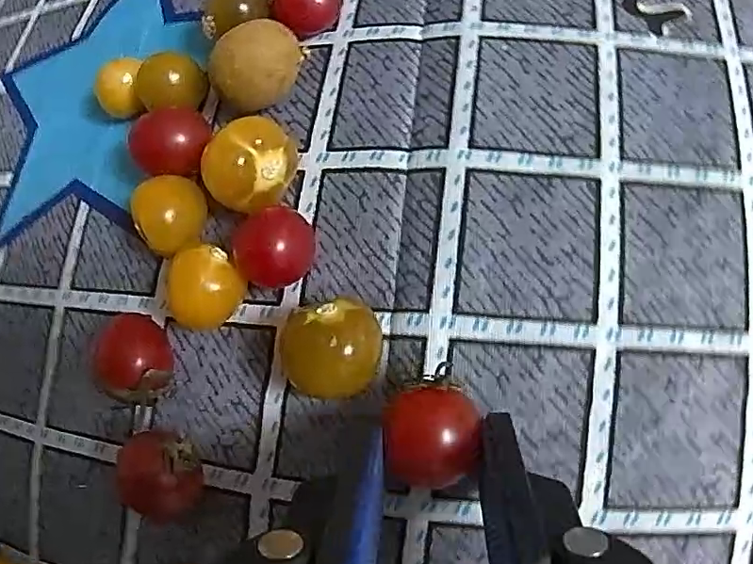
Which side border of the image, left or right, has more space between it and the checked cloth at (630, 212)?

left

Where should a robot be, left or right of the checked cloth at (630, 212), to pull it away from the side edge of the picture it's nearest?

left

